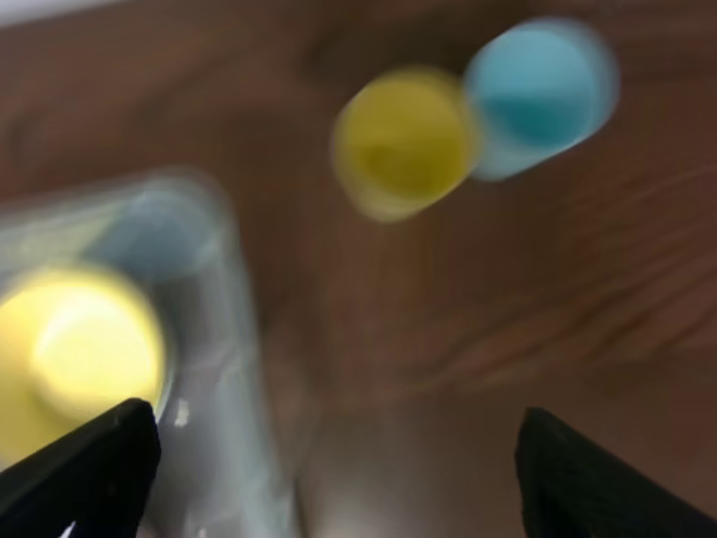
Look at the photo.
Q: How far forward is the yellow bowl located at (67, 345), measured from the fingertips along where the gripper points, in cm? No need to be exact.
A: 17
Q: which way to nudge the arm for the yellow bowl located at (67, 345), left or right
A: left
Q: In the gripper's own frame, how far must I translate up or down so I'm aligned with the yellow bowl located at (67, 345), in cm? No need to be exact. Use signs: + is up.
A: -9
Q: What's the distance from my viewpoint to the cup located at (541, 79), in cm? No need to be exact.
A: 29
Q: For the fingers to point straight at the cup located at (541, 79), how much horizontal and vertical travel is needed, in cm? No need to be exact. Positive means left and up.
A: -13, 5
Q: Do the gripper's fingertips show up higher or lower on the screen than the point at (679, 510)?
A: higher
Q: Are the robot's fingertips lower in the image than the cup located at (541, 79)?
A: yes
